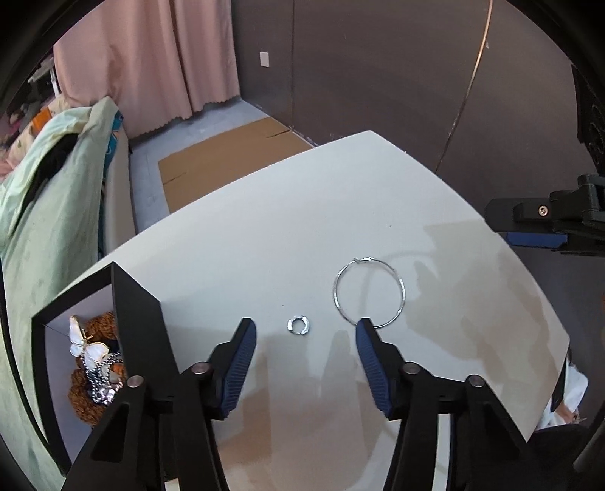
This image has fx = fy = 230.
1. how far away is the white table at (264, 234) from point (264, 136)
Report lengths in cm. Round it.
106 centimetres
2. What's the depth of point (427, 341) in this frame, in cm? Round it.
14 centimetres
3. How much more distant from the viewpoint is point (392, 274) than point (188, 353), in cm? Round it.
3 centimetres
